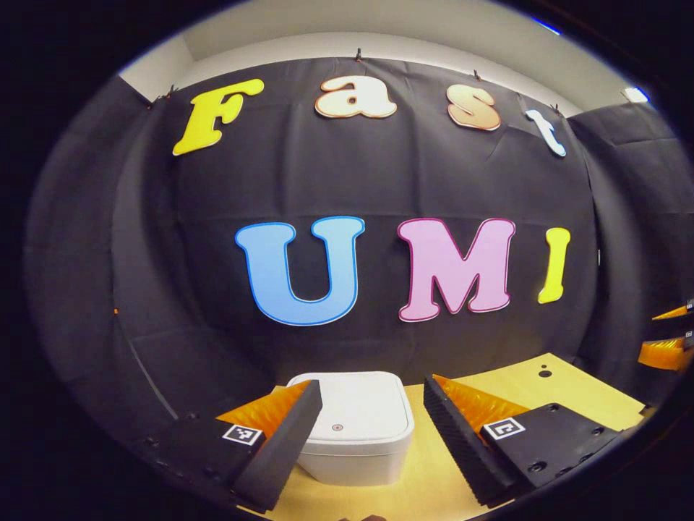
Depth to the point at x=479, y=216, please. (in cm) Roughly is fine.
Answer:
57 cm
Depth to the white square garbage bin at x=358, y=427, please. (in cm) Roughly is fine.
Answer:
24 cm
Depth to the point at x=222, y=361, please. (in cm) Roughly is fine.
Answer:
64 cm
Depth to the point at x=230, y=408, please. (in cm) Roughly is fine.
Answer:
64 cm
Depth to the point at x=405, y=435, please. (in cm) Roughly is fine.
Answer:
22 cm
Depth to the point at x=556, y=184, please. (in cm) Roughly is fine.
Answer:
55 cm
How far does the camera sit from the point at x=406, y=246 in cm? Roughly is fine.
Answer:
58 cm
